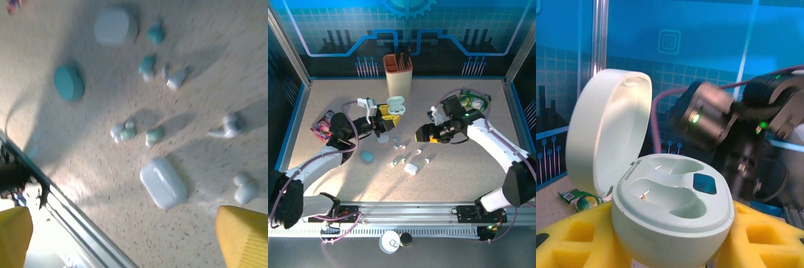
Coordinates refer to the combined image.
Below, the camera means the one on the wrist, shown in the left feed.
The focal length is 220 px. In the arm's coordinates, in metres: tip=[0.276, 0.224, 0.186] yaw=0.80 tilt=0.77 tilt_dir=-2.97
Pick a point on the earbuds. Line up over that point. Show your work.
Earbuds: pixel (225, 126)
Where the gripper would land: (223, 164)
Error right in the picture ≈ 0.004 m
Error up in the picture ≈ 0.039 m
Picture right, in the arm's axes = (cos(yaw), sin(yaw)) = (cos(0.80), sin(0.80)) = (0.697, 0.717)
Picture up, in the arm's axes = (-sin(yaw), cos(yaw)) = (-0.717, 0.697)
Move = error right × picture right + error up × picture up = 0.004 × (0.697, 0.717) + 0.039 × (-0.717, 0.697) = (-0.025, 0.030) m
Goal = tip + move = (0.276, 0.224) + (-0.025, 0.030) = (0.251, 0.254) m
Length of the move = √((-0.025)² + 0.030²) = 0.039 m
Lined up already (within 0.02 m)? 0.039 ≥ 0.02, so no
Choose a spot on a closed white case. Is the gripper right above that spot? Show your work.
Closed white case: pixel (164, 182)
Where the gripper would land: (223, 164)
Error right in the picture ≈ -0.058 m
Error up in the picture ≈ -0.022 m
Picture right, in the arm's axes = (cos(yaw), sin(yaw)) = (cos(0.80), sin(0.80)) = (0.697, 0.717)
Picture up, in the arm's axes = (-sin(yaw), cos(yaw)) = (-0.717, 0.697)
Move = error right × picture right + error up × picture up = -0.058 × (0.697, 0.717) + (-0.022) × (-0.717, 0.697) = (-0.025, -0.057) m
Goal = tip + move = (0.276, 0.224) + (-0.025, -0.057) = (0.251, 0.167) m
Length of the move = √((-0.025)² + (-0.057)²) = 0.062 m
Lined up (within 0.02 m)? 0.062 ≥ 0.02, so no
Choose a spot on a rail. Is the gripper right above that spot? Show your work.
Rail: pixel (69, 223)
Where the gripper would land: (223, 164)
Error right in the picture ≈ -0.271 m
Error up in the picture ≈ -0.139 m
Picture right, in the arm's axes = (cos(yaw), sin(yaw)) = (cos(0.80), sin(0.80)) = (0.697, 0.717)
Picture up, in the arm's axes = (-sin(yaw), cos(yaw)) = (-0.717, 0.697)
Move = error right × picture right + error up × picture up = -0.271 × (0.697, 0.717) + (-0.139) × (-0.717, 0.697) = (-0.089, -0.291) m
Goal = tip + move = (0.276, 0.224) + (-0.089, -0.291) = (0.187, -0.067) m
Length of the move = √((-0.089)² + (-0.291)²) = 0.304 m
Lined up (within 0.02 m)? 0.304 ≥ 0.02, so no
